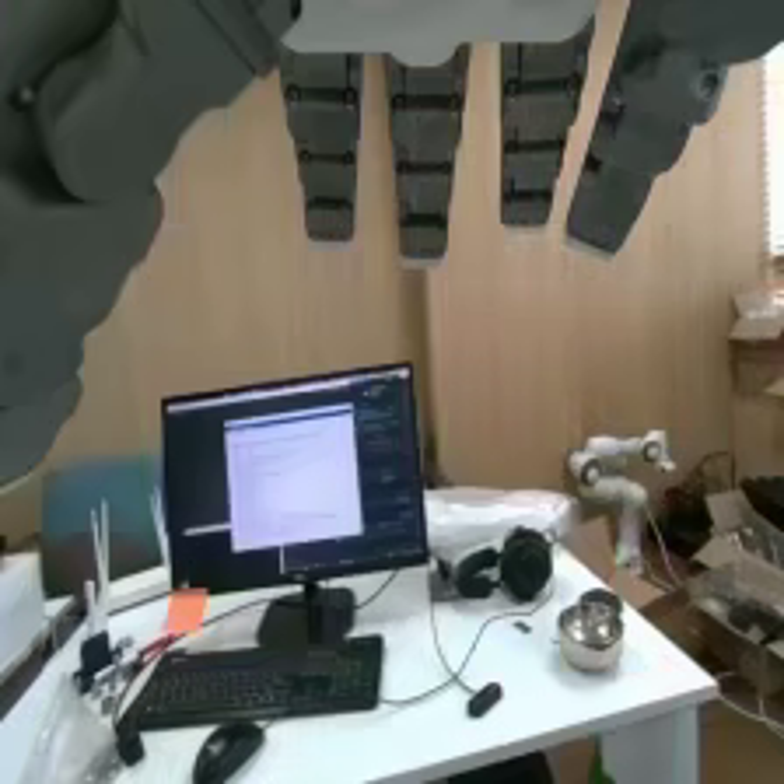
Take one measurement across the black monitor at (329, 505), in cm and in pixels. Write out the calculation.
True size ≈ 53.3 cm
Endpoints: (170, 522), (421, 496)
Size in pixels = √((421 - 170)² + (522 - 496)²) = 252 px
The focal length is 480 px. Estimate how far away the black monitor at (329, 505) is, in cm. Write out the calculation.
Depth = focal length · true size / size in pixels = 480 · 53.3 / 252 = 101.5 cm
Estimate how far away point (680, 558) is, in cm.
280.3
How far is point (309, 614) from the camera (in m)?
1.035
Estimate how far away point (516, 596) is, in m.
1.020
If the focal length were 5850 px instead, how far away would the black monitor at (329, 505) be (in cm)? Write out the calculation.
Depth = focal length · true size / size in pixels = 5850 · 53.3 / 252 = 1237.3 cm
